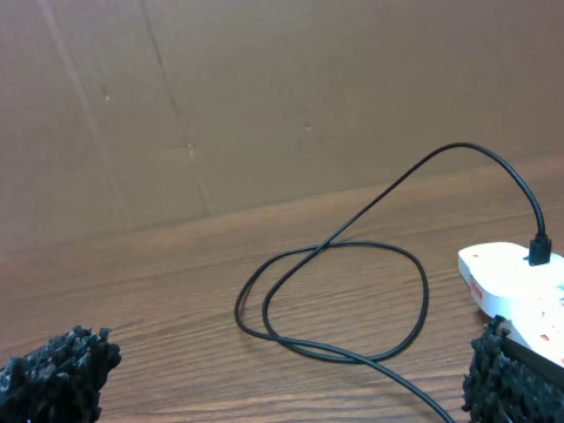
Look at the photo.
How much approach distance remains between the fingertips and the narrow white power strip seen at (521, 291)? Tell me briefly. 15.9 cm ahead.
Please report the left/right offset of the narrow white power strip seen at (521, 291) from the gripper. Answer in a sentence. I'd say 16.9 cm to the right.
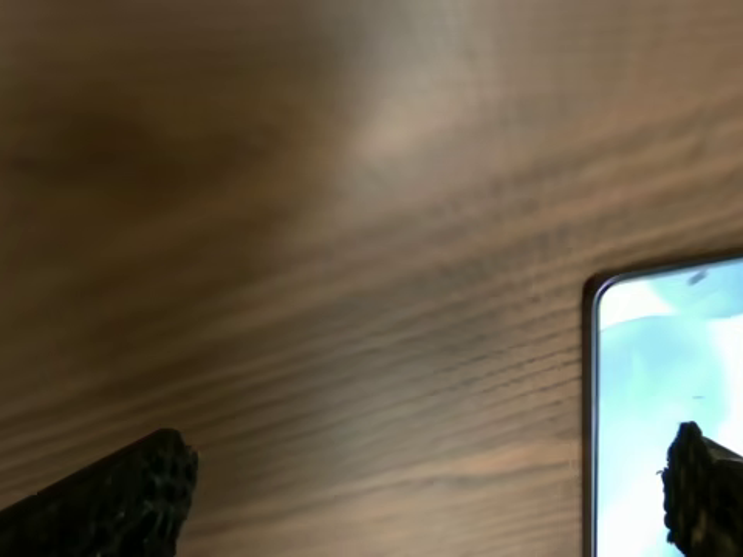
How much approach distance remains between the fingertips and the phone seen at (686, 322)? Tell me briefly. 8.5 cm ahead.
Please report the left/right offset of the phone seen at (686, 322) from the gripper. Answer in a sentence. I'd say 9.2 cm to the right.
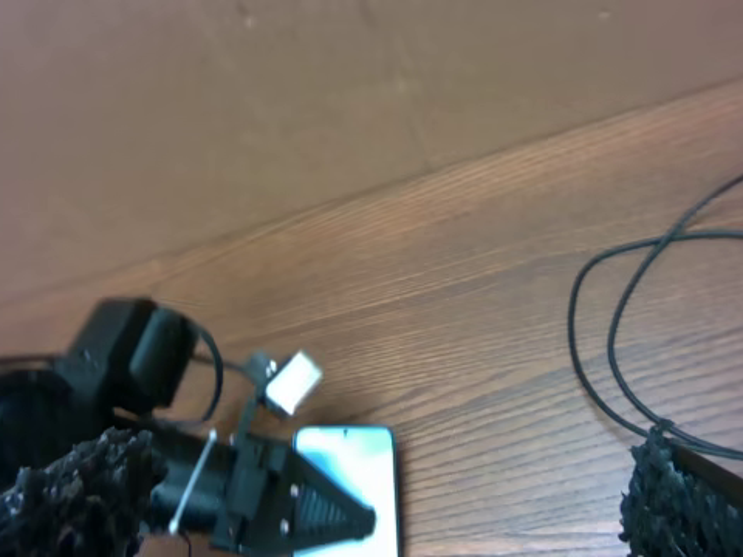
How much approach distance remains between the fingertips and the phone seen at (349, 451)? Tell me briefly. 21.0 cm ahead.
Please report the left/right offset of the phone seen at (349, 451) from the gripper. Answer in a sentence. I'd say 3.5 cm to the left.
